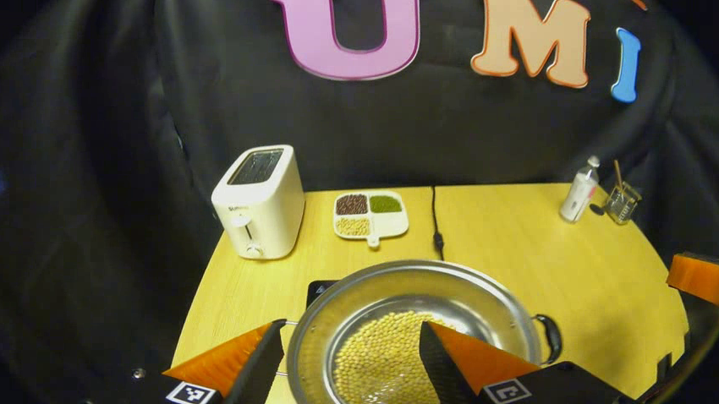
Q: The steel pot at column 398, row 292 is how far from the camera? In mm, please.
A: 325
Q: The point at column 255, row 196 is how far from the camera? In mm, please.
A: 397
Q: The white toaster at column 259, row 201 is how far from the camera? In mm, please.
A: 393
